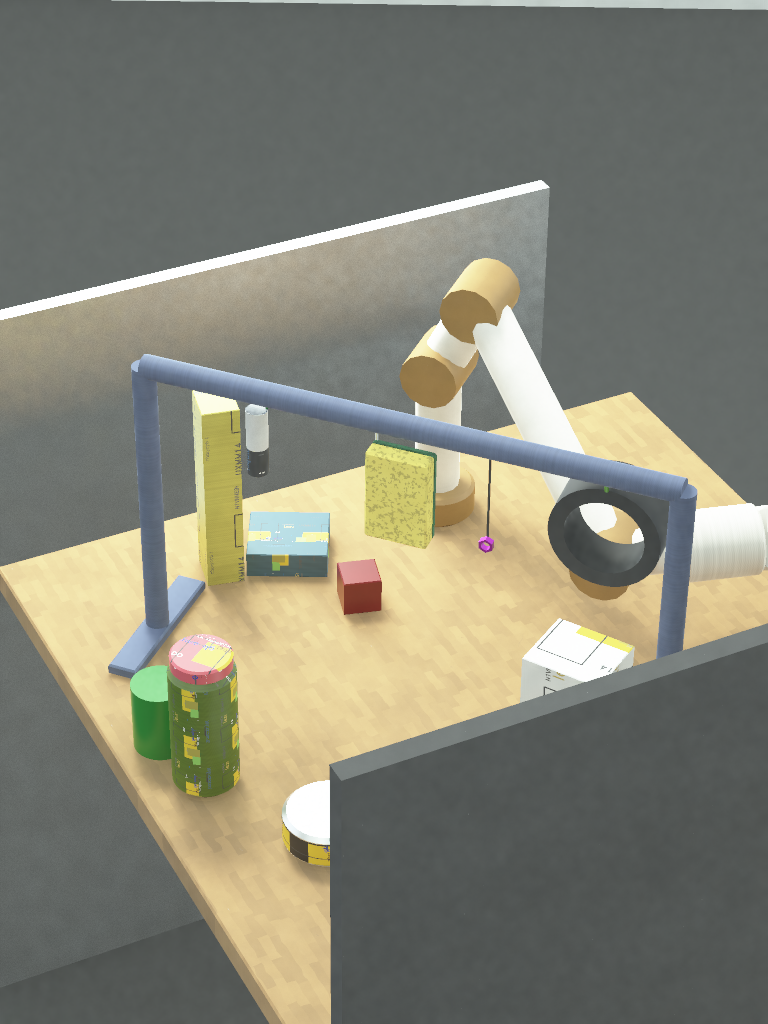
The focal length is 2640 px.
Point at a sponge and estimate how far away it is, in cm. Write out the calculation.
Location: (400, 493)
Opposite edges: (365, 492), (435, 495)
Apparent span = sqrt((435 - 365)**2 + (495 - 492)**2) = 70 px
Real span ~ 6.5 cm
Depth = focal length * real span / apparent span = 2640 * 6.5 / 70 = 245.1 cm
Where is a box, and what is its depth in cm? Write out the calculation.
Location: (218, 488)
Opposite edges: (196, 488), (241, 486)
Apparent span = sqrt((241 - 196)**2 + (488 - 486)**2) = 45 px
Real span ~ 4.6 cm
Depth = focal length * real span / apparent span = 2640 * 4.6 / 45 = 269.9 cm
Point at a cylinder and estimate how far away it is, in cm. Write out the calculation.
Location: (151, 713)
Opposite edges: (148, 667), (152, 759)
Apparent span = sqrt((152 - 148)**2 + (759 - 667)**2) = 92 px
Real span ~ 8.7 cm
Depth = focal length * real span / apparent span = 2640 * 8.7 / 92 = 249.7 cm
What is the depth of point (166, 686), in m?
2.472
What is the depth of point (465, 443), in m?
2.362
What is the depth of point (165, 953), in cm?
344.3
